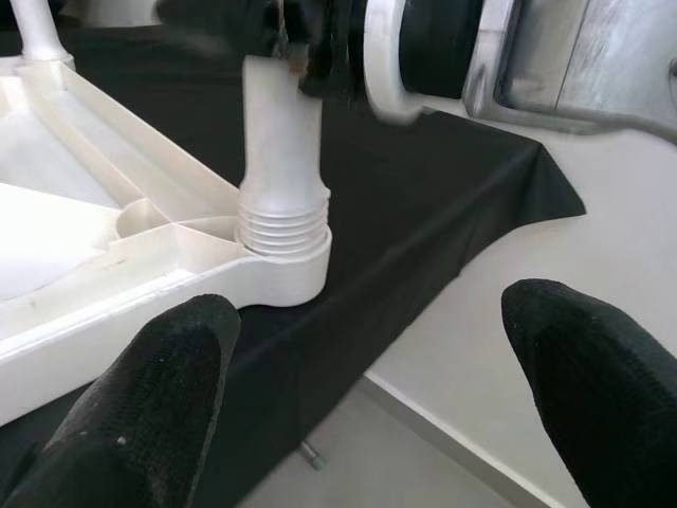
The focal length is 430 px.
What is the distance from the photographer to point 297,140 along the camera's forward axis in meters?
0.211

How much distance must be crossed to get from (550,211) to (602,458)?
1.837ft

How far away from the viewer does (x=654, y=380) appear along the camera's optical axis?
0.062 meters

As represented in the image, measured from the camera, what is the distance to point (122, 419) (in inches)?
2.39

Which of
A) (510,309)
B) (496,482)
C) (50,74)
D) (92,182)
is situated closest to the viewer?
(510,309)

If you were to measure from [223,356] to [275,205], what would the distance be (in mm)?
145

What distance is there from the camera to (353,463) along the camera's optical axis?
2.880ft

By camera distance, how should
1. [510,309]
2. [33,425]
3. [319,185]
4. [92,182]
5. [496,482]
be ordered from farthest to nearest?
[496,482] > [92,182] > [319,185] > [33,425] > [510,309]

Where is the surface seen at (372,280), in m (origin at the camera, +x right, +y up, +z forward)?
(0.022, -0.018, 0.297)

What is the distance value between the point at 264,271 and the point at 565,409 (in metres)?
0.180

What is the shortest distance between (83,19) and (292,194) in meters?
0.876

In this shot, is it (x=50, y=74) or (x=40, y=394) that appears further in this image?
(x=50, y=74)

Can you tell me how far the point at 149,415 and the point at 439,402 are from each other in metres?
0.912

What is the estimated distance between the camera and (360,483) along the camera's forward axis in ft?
2.804

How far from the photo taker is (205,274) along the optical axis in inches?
8.66

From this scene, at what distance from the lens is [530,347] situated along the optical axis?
3.47 inches

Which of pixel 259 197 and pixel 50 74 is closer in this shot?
pixel 259 197

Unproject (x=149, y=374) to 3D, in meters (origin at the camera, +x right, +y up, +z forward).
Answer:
(-0.030, -0.019, 0.068)

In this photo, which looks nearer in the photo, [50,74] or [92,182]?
[92,182]

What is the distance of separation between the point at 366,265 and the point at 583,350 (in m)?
0.226

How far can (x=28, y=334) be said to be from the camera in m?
0.178

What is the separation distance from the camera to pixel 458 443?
0.892 metres

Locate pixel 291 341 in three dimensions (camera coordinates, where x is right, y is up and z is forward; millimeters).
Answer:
(-28, -49, 244)
